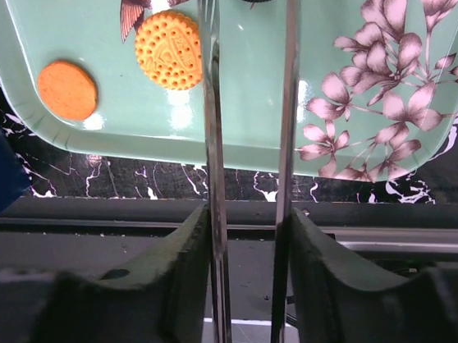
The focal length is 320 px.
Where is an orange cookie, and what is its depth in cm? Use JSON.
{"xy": [167, 41], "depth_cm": 19.8}
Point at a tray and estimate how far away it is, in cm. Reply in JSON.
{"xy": [370, 128], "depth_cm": 23.0}
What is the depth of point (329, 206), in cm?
28.1
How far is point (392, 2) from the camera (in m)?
0.18
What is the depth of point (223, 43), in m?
0.21
